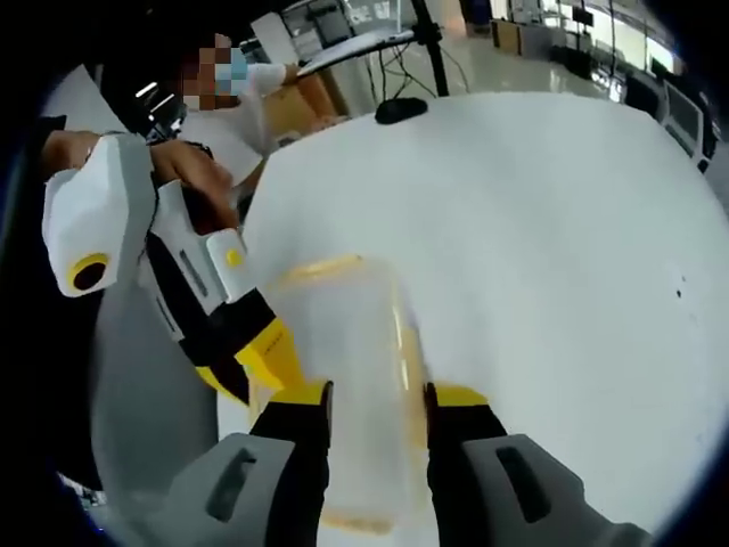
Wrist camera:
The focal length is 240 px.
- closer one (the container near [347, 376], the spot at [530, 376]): The spot at [530, 376].
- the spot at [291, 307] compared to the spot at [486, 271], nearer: The spot at [486, 271].
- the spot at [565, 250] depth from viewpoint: 18.4cm.
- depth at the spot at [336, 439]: 17.4cm.
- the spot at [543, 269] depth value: 18.5cm.
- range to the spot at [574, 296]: 16.3cm.
